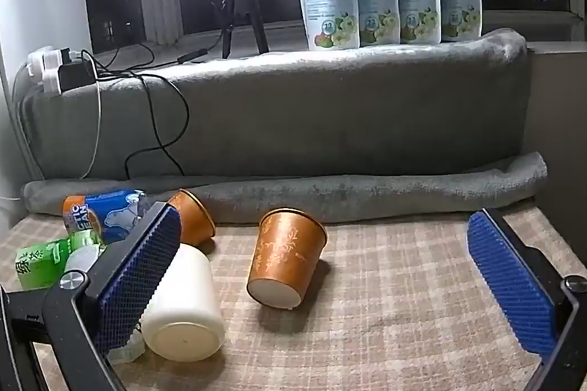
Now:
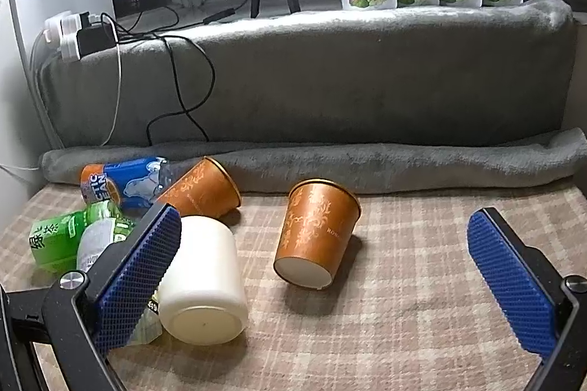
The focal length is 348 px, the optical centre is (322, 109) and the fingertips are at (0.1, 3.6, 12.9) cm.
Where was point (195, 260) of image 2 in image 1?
[176, 280]
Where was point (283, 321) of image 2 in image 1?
[258, 339]
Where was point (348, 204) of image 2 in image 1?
[315, 231]
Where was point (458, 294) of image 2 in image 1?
[421, 310]
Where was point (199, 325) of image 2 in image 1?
[180, 342]
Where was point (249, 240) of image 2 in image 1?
[224, 267]
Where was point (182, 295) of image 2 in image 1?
[164, 312]
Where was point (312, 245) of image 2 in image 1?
[281, 267]
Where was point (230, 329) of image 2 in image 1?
[208, 345]
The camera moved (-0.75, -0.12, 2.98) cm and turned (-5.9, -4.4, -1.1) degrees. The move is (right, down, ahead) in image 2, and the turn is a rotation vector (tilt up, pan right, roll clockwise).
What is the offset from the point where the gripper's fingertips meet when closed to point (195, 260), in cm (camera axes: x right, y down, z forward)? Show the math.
In image 1: (176, 280)
Lens distortion: too large to triangulate
Estimated depth ≈ 24.2 cm
Right of the camera ≈ -9.9 cm
Down from the camera ≈ 11.8 cm
Offset = (right, down, depth) − fingertips = (-9.9, 11.8, 24.2) − (0.1, 3.6, 12.9) = (-10.0, 8.2, 11.3) cm
Between the fingers? no
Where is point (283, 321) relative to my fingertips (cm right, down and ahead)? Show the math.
In image 1: (258, 339)
Lens distortion: too large to triangulate
Estimated depth ≈ 25.5 cm
Right of the camera ≈ -3.3 cm
Down from the camera ≈ 18.1 cm
Offset = (right, down, depth) − fingertips = (-3.3, 18.1, 25.5) − (0.1, 3.6, 12.9) = (-3.4, 14.5, 12.6) cm
Between the fingers? no
